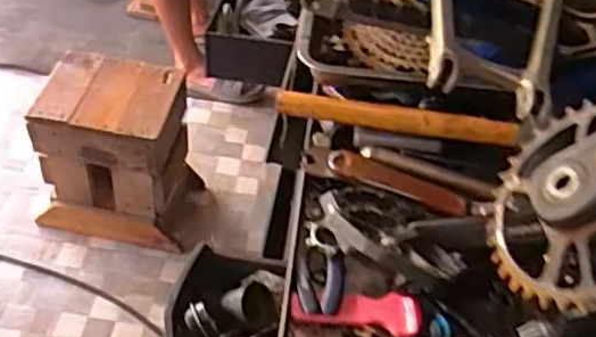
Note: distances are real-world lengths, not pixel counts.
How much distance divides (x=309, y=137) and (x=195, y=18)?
1526mm

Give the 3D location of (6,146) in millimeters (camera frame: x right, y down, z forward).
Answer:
(-853, -65, 1885)

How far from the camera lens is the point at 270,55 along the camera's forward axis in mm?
1467

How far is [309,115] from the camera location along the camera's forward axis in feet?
2.533

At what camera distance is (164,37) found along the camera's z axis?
7.478 ft

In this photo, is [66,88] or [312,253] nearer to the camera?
[312,253]

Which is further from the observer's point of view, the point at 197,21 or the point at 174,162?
the point at 197,21

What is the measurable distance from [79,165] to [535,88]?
3.736 feet

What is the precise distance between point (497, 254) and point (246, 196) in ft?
4.545

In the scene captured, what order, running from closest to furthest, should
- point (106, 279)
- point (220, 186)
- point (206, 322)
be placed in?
point (206, 322)
point (106, 279)
point (220, 186)

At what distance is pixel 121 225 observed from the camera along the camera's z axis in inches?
64.57

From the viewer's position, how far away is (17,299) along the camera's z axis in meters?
1.511

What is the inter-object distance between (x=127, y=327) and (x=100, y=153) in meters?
0.410

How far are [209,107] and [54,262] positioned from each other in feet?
2.312

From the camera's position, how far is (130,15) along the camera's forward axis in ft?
7.412

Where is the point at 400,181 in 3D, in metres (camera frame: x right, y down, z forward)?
(0.110, 0.014, 0.713)

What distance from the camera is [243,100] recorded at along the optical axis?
2055 mm

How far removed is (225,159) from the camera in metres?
1.952

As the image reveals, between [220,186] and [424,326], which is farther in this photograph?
[220,186]

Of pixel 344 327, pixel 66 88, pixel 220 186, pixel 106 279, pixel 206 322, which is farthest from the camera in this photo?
pixel 220 186

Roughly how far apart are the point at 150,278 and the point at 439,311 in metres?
1.112

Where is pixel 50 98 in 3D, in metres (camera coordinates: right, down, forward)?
(-0.530, -0.150, 1.386)

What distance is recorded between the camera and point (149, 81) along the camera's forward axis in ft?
4.975
